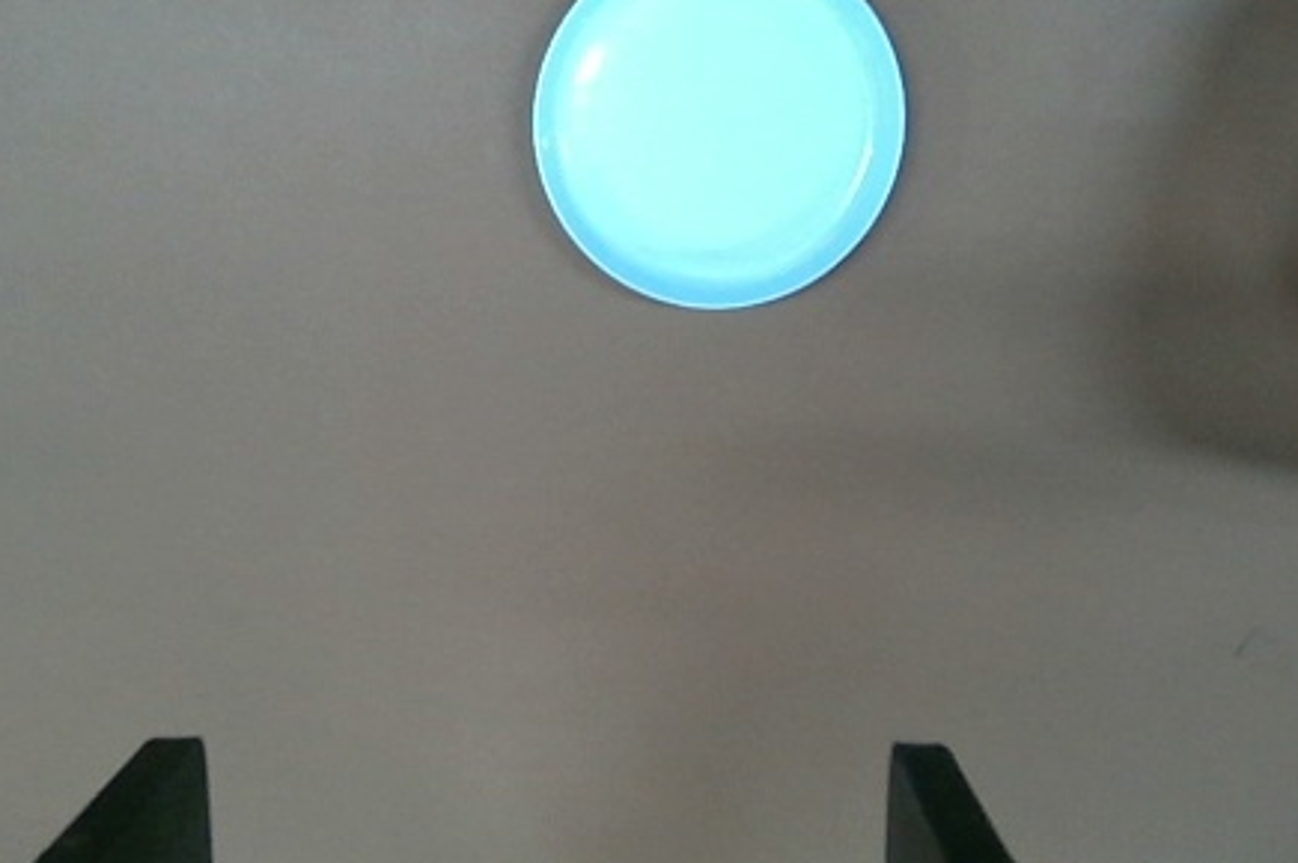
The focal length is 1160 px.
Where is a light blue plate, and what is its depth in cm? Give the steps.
Pixel: (718, 114)
Endpoints: (534, 120), (903, 120)
Size in the image = 903 − 534 = 369 px
Real size ≈ 18.6 cm
Distance = focal length × real size / size in the image = 1160 × 18.6 / 369 = 58.5 cm
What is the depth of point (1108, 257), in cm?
60.1
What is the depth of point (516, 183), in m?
0.607
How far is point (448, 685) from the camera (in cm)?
66.7
